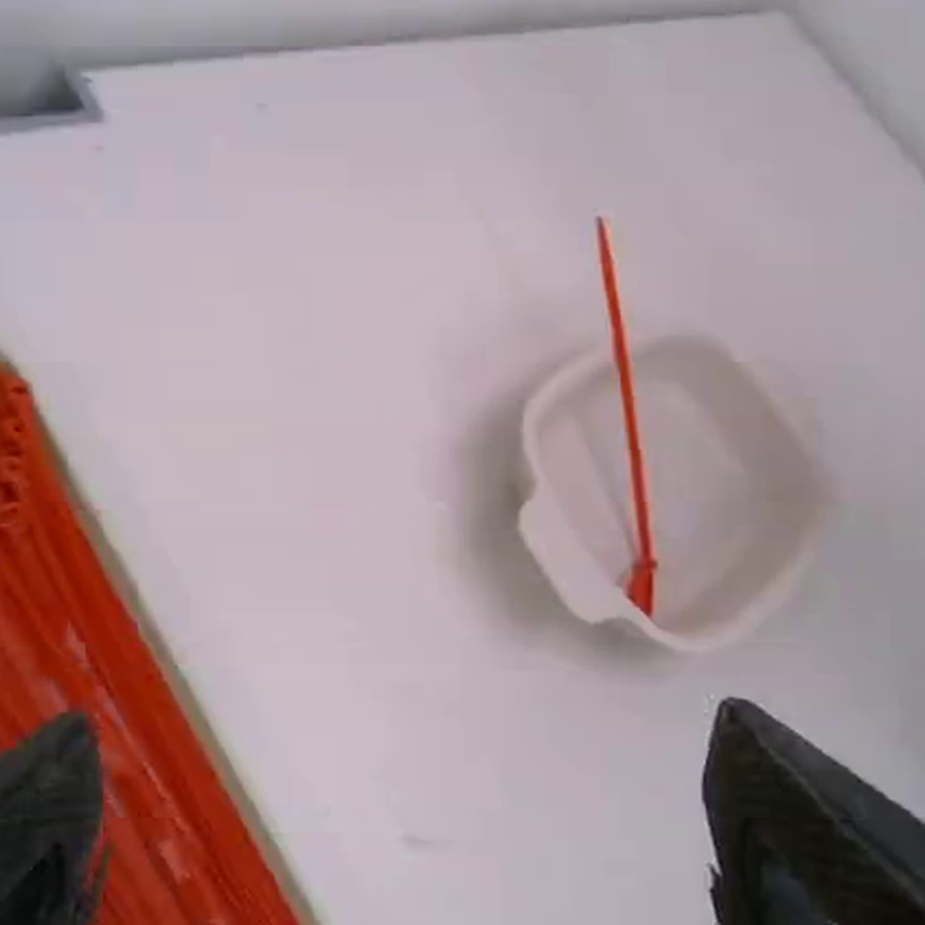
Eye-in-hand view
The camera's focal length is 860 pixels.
Counting only the direction the gripper points, the white container at 737,487 is ahead of the jaw tips by 350 mm.
With respect to the fingers, the white container at 737,487 is located on the right.
